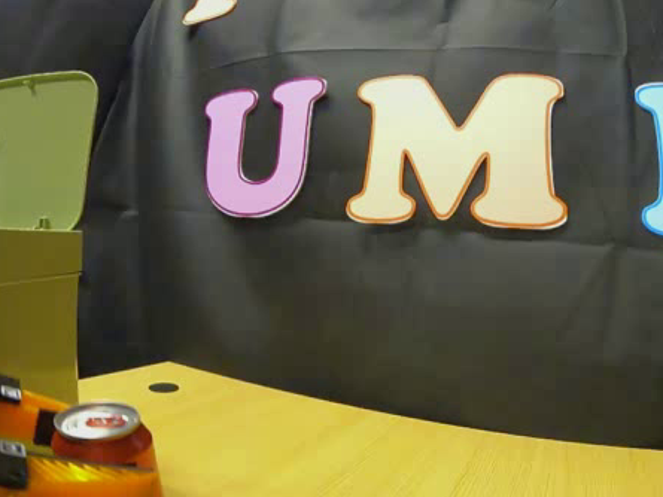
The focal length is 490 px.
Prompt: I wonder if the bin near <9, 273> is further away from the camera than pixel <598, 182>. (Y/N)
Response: N

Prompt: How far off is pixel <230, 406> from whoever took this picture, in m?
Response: 0.736 meters

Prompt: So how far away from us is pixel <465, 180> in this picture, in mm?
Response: 745 millimeters

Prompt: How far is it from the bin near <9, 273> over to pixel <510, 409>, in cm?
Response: 67.8 centimeters

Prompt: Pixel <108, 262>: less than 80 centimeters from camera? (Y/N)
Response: N

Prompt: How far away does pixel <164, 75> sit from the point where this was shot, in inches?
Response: 43.8 inches

